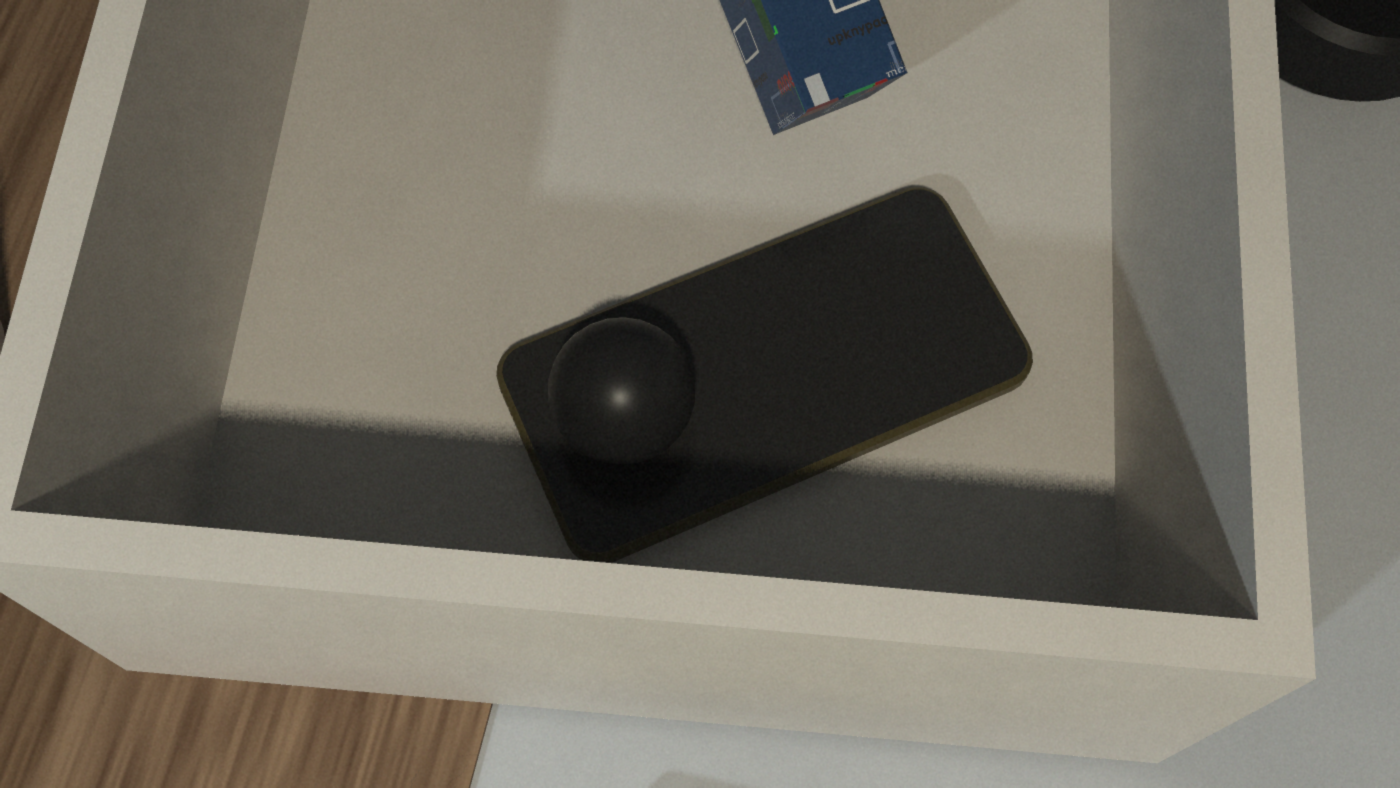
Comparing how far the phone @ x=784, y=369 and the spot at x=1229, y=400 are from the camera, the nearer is the spot at x=1229, y=400.
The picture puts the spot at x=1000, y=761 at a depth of 44.7cm.
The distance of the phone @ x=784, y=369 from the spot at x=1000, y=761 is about 13.2cm.
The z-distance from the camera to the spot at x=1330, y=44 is 50.5cm.
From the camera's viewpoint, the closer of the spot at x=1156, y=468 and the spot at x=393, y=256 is the spot at x=1156, y=468.
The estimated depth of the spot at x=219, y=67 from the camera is 45.3cm.
